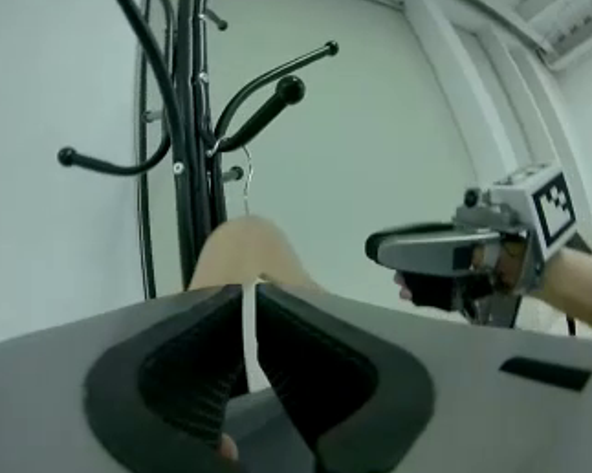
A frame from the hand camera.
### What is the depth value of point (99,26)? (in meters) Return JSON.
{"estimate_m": 0.472}

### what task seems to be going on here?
handling clothes on a coat rack

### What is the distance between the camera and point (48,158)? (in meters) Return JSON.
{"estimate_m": 0.428}

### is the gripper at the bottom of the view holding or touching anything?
it seems to have a thin, pale strip between its jaws.

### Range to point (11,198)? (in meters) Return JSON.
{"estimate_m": 0.390}

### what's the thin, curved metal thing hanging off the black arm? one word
hook

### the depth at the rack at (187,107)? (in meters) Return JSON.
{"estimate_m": 0.230}

